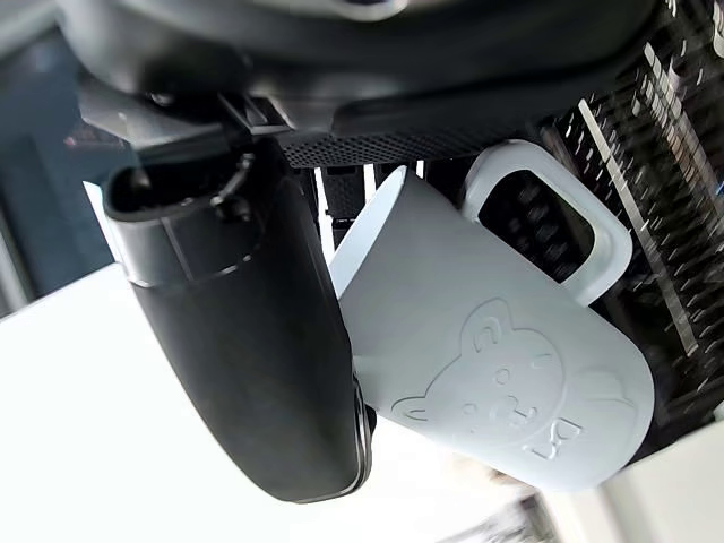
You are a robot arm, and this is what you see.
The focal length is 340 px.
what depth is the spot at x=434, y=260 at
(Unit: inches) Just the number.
3.5
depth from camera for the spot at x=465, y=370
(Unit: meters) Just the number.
0.094
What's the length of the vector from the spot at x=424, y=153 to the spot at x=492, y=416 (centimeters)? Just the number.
7.7
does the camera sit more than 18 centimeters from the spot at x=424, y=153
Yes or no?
No.
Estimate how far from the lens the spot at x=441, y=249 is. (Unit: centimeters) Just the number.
8.9
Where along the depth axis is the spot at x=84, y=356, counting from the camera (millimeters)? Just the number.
803
